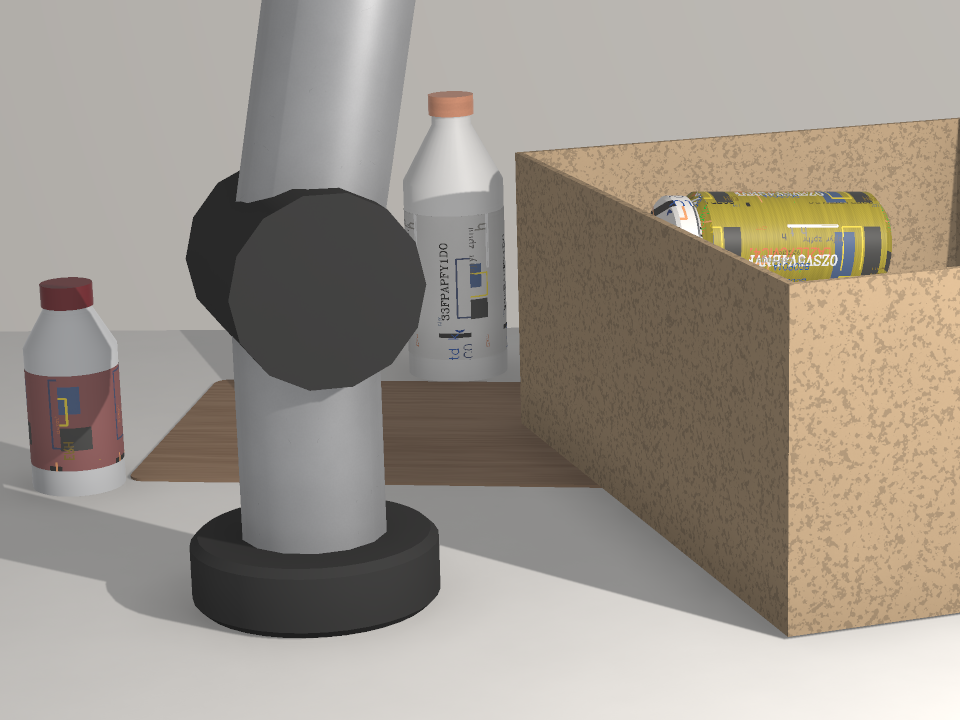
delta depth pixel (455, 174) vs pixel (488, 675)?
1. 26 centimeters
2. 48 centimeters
2
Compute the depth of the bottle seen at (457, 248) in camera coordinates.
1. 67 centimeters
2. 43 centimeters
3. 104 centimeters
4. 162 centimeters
4
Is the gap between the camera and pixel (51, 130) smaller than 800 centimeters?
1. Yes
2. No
1
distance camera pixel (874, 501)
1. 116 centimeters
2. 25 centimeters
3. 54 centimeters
1
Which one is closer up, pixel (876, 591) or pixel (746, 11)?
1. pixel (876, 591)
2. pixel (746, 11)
1
